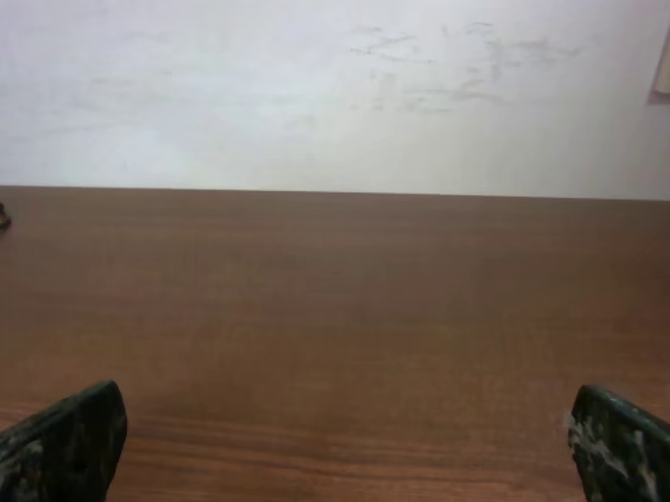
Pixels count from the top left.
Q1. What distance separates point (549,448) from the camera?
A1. Roughly 0.277 m from the viewpoint.

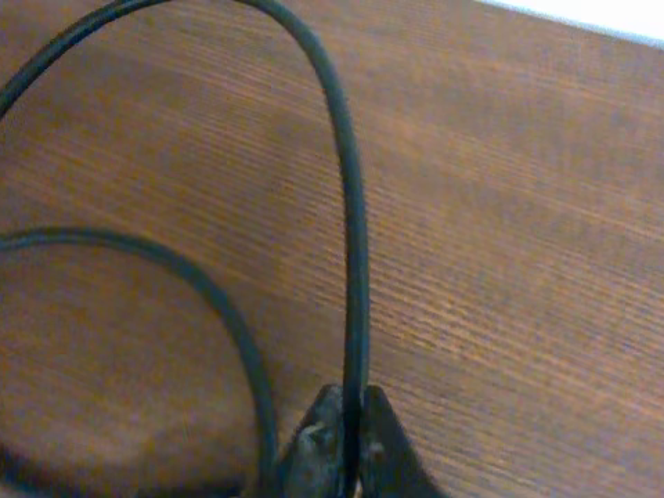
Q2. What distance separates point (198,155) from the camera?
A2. Roughly 0.177 m from the viewpoint.

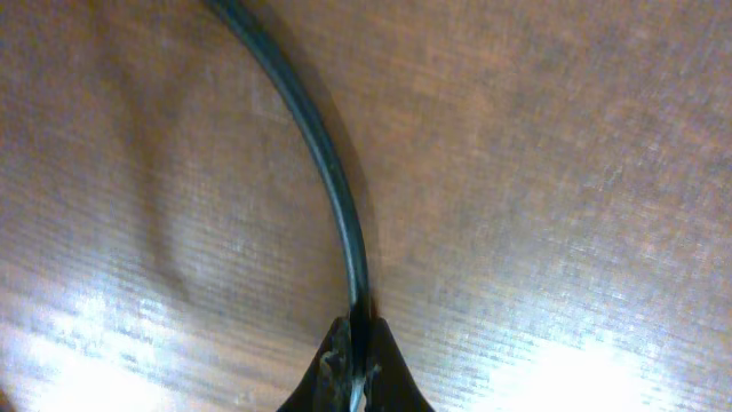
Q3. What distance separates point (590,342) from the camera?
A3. Roughly 0.101 m from the viewpoint.

